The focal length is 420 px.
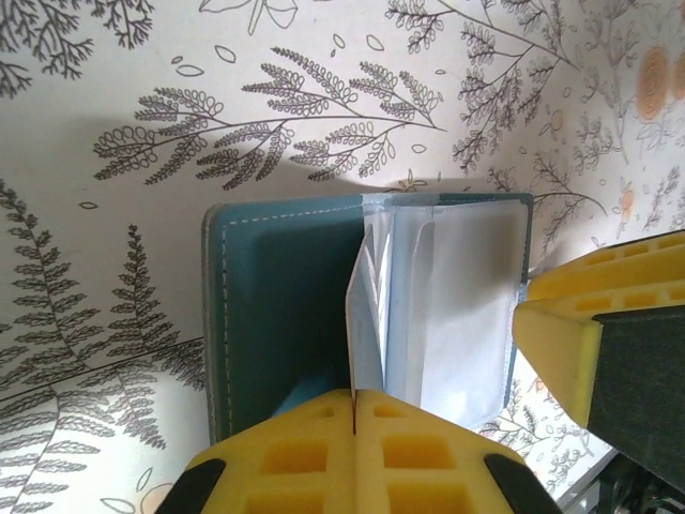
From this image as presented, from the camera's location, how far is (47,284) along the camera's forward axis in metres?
0.092

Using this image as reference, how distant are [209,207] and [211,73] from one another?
33 millimetres

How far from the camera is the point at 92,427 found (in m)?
0.103

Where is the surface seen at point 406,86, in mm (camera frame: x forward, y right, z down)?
(137, 20, -57)

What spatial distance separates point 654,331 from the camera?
10.4cm

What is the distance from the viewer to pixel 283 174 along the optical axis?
0.389 feet

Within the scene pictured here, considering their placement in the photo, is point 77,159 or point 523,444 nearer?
point 77,159

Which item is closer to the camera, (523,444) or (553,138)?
(553,138)

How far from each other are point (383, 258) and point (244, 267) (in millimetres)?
50

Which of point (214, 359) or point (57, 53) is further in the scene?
point (214, 359)

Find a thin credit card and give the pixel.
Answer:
[366, 311]

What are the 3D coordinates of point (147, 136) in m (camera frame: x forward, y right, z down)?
(0.097, -0.047, -0.028)

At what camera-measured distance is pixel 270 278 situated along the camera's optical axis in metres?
0.111

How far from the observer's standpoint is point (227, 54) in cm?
10.4

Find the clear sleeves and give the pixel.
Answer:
[460, 301]

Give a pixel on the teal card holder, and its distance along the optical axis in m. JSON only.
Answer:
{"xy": [269, 301], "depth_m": 0.112}

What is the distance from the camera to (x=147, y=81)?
9.5cm

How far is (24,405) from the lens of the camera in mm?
94

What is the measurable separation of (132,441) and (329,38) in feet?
0.404

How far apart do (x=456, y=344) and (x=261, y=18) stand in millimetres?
128
